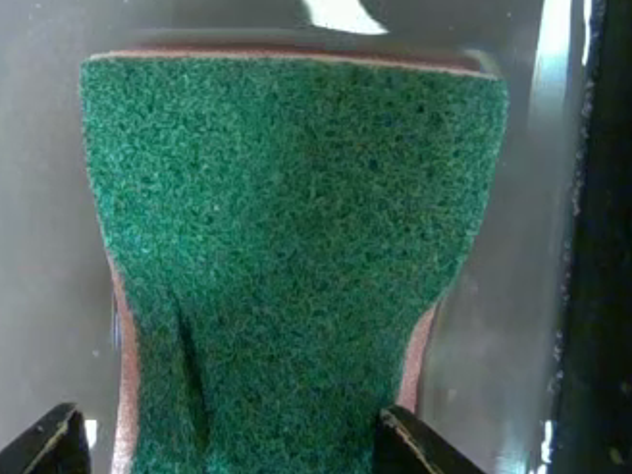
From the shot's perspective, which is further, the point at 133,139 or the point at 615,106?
the point at 615,106

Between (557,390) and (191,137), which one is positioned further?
(557,390)

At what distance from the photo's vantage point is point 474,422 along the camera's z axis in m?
0.12

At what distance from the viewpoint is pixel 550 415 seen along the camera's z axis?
12.4 cm

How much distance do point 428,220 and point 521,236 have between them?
0.113ft

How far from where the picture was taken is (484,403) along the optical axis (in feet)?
0.40

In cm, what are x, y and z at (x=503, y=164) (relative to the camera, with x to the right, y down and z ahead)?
(3.1, -1.2, 11.0)

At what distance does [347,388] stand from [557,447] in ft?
0.18

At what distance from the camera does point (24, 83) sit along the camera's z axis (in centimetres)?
10.0

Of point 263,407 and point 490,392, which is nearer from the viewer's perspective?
point 263,407

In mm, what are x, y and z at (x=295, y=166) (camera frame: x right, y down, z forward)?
(-3, -9, 81)

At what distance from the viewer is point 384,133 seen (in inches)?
3.19

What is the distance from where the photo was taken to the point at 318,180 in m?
0.08

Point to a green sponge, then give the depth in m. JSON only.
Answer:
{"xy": [289, 251], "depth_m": 0.084}

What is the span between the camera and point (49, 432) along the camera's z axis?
78 millimetres

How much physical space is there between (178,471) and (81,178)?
0.05 metres

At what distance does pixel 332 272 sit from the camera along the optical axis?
8.6 centimetres

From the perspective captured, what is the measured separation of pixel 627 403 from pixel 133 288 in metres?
0.08
